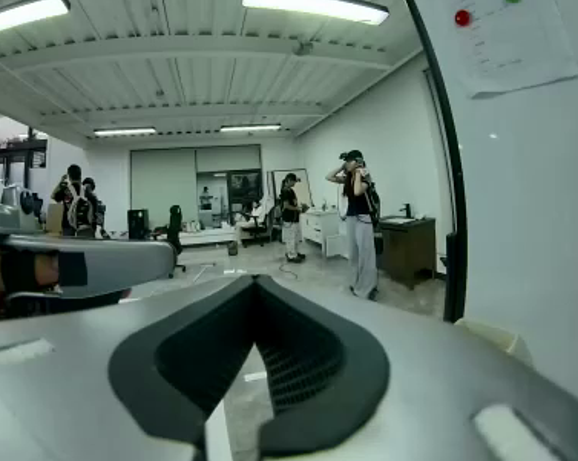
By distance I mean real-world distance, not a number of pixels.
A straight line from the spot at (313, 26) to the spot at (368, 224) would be 2.2m long.
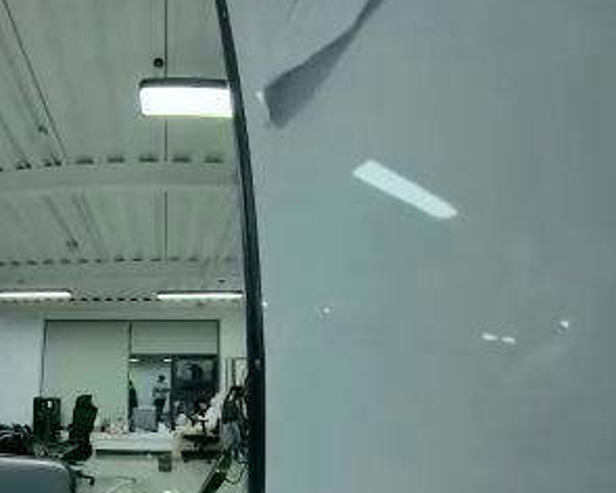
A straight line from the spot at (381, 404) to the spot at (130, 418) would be 4.4m long.
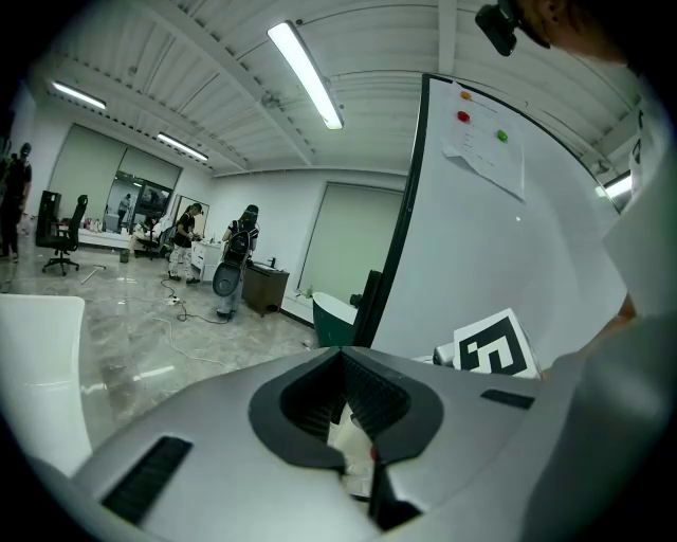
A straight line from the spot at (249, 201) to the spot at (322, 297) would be 3.0m long.
